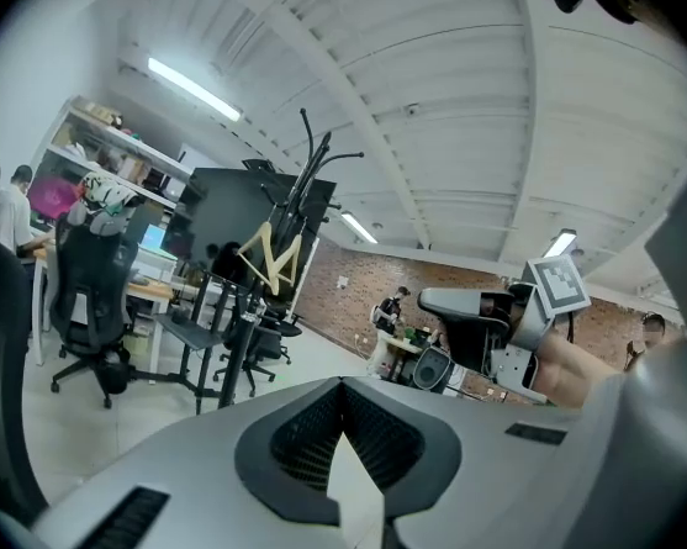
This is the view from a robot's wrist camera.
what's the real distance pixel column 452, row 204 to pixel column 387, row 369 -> 2.95 m.
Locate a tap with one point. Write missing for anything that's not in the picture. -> missing
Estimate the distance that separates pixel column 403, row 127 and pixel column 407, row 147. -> 0.27 m.
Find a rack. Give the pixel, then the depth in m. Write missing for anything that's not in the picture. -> column 287, row 216, 0.59 m
